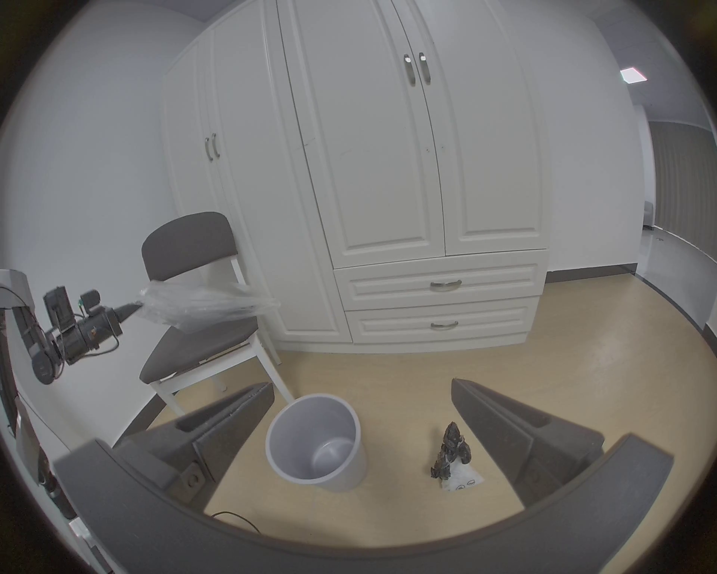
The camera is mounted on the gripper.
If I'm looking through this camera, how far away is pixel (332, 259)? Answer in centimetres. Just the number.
69.4
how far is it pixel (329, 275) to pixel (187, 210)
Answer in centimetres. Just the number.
80.9
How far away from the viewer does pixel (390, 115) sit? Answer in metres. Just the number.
0.443
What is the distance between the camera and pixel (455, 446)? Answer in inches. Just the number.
13.6
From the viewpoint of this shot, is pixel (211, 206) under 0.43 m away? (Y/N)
N.
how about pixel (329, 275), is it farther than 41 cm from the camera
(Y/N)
Y.
